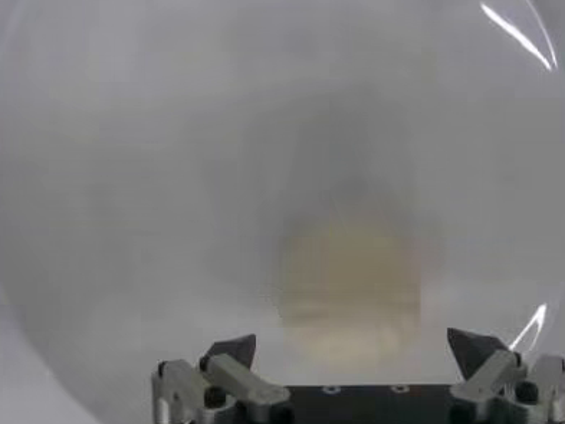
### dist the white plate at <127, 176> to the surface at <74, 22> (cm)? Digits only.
7.2

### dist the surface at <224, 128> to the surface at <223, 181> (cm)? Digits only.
2.7

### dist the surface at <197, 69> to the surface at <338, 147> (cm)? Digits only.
8.3

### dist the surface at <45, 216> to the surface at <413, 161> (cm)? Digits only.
19.0

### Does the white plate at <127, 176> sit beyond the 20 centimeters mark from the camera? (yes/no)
Yes.

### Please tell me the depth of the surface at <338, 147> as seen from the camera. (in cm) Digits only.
26.1

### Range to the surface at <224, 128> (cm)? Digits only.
25.1

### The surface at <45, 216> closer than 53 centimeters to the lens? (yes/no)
Yes.

